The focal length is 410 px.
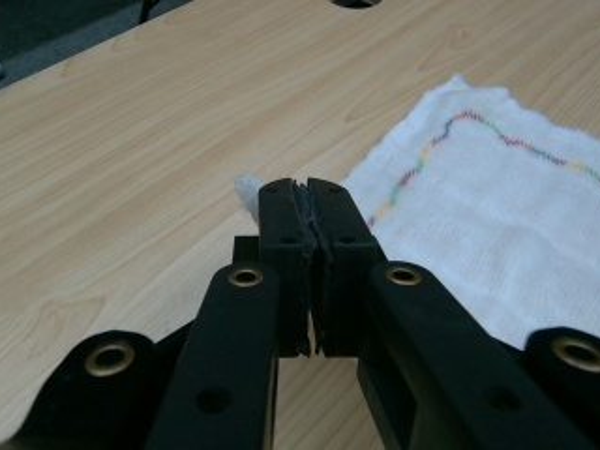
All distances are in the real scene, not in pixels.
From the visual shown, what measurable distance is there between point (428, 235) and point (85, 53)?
0.269 m

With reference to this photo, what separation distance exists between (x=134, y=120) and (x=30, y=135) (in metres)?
0.063

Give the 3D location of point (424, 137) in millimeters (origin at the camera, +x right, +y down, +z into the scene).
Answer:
(75, -53, 252)

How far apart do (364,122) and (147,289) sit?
162mm

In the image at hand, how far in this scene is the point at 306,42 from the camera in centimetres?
30.4

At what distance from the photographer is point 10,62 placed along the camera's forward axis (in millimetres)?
1323

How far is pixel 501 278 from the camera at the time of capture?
0.659 ft

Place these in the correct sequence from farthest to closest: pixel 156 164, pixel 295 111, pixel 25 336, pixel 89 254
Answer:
pixel 295 111
pixel 156 164
pixel 89 254
pixel 25 336

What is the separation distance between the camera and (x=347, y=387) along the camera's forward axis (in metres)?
0.168

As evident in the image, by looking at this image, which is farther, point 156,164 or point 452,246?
point 156,164

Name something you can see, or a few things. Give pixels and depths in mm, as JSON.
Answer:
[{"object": "cloth", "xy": [529, 216], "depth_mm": 223}]

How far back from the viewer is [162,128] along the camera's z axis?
0.810 ft

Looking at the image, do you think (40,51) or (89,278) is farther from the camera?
(40,51)

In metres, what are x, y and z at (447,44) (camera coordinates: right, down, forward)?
(0.109, -0.135, 0.309)

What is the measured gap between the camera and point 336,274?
3.21 inches

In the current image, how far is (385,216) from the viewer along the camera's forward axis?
0.715 ft

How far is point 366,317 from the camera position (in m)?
0.082

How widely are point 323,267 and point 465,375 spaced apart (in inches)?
1.50
